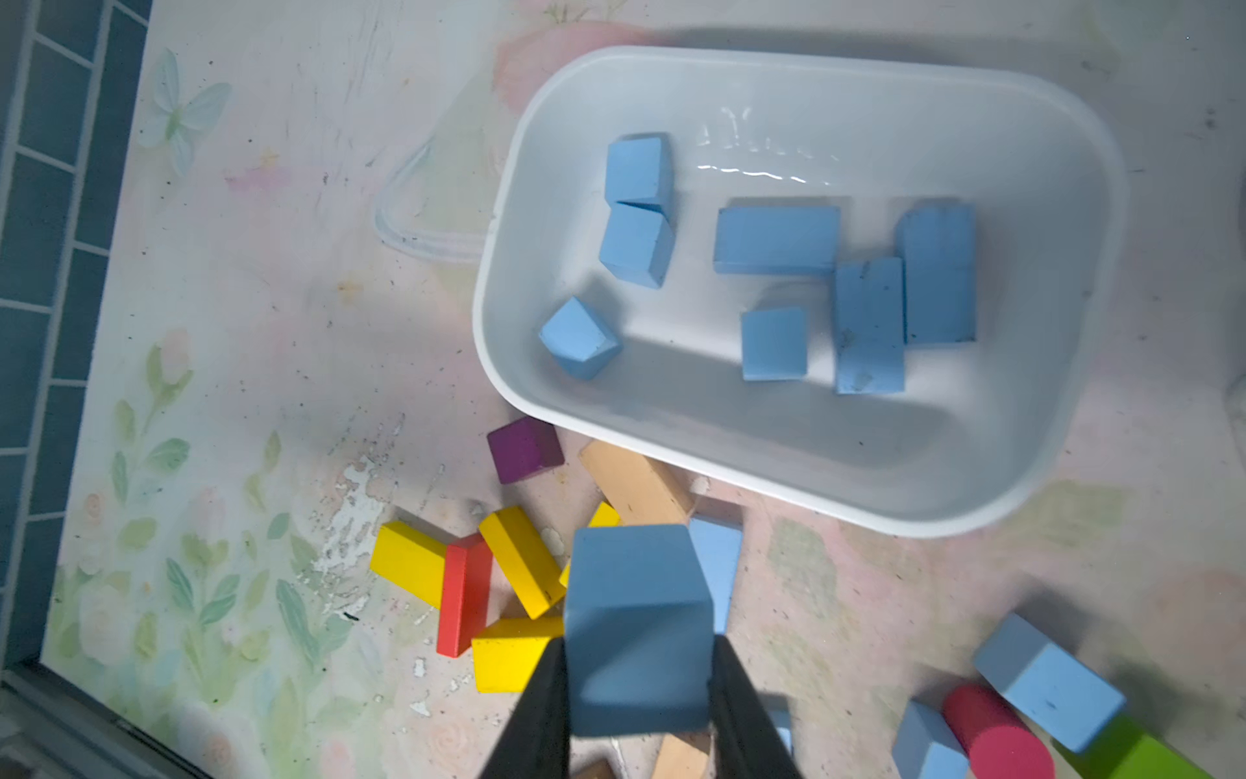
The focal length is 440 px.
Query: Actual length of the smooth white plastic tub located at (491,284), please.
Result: About 248 millimeters, I think.
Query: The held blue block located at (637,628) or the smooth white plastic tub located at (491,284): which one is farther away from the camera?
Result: The more distant is the smooth white plastic tub.
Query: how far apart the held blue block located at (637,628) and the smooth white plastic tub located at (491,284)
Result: 183 millimeters
